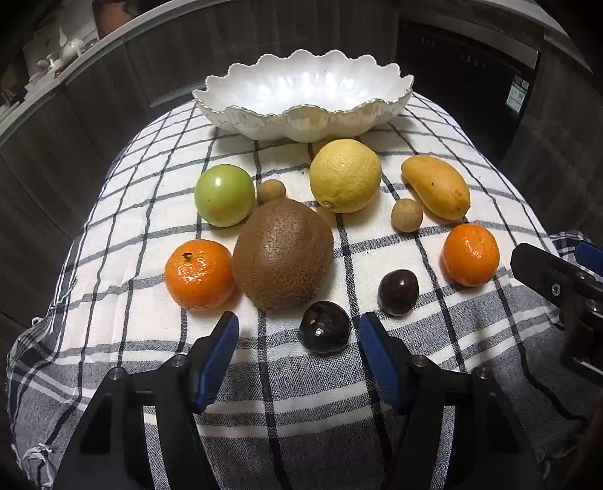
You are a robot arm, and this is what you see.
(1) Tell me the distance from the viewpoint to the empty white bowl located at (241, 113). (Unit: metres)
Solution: The camera is 0.17 metres from the empty white bowl located at (241, 113).
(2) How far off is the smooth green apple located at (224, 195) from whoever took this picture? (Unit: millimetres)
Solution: Roughly 154 millimetres from the viewpoint.
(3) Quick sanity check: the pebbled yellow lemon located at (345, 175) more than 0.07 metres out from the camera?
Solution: yes
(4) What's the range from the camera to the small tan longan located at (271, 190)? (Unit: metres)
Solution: About 0.18 metres.
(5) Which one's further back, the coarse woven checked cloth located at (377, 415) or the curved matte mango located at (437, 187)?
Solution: the curved matte mango
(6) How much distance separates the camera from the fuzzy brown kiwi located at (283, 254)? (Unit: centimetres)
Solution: The fuzzy brown kiwi located at (283, 254) sits about 12 centimetres away.
